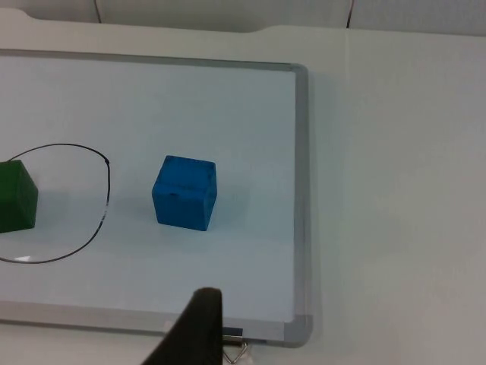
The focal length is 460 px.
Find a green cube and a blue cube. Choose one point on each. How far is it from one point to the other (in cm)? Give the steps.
Green cube: at (19, 193), depth ≈ 43.4 cm
Blue cube: at (184, 192), depth ≈ 42.5 cm
Difference in the image plane ≈ 15.4 cm
Depth difference = 43.4 - 42.5 = 0.9 cm
Total distance = √(difference in the image plane² + depth difference²) = √(15.4² + 0.9²) = 15.4 cm
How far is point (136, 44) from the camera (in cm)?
68.0
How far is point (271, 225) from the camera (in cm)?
46.5
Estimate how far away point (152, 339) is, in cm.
39.5
